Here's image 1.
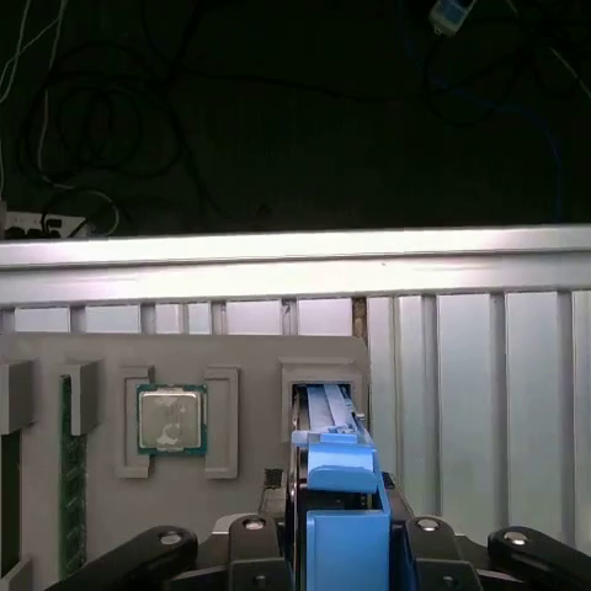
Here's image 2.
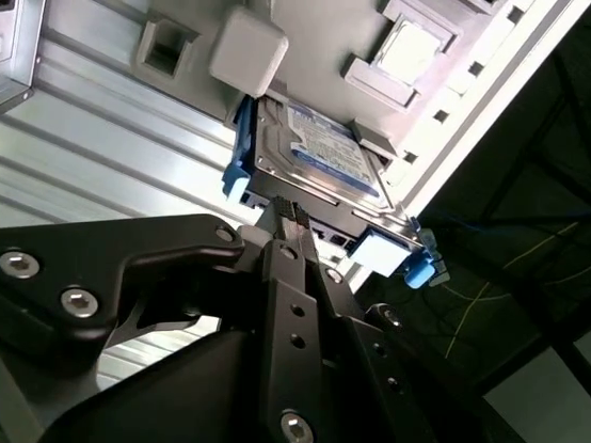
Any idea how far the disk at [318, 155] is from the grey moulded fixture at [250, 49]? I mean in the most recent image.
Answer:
8.4 cm
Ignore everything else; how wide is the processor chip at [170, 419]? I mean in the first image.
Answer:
3.6 cm
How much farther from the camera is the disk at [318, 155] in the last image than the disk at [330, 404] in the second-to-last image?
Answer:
5.1 cm
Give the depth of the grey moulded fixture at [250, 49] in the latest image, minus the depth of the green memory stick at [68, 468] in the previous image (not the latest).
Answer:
-7.2 cm
